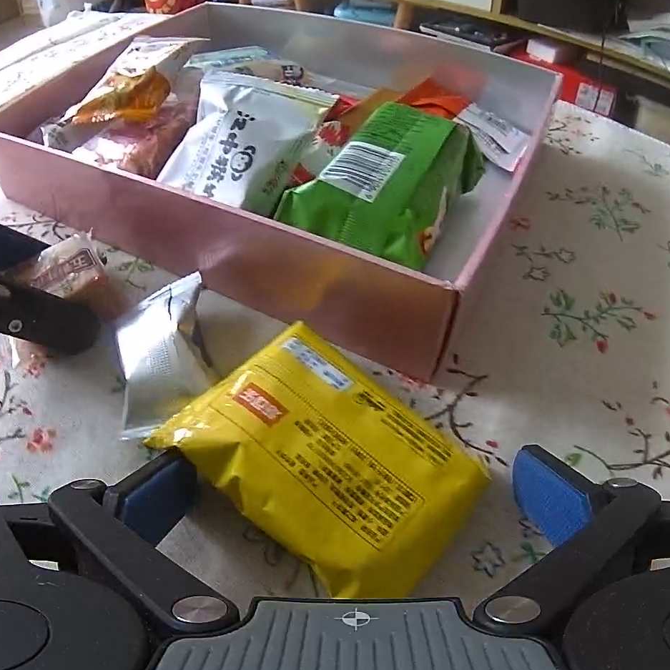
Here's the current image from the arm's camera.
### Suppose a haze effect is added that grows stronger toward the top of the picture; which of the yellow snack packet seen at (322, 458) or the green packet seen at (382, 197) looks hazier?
the green packet

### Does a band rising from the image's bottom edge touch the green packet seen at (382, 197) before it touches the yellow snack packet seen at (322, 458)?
no

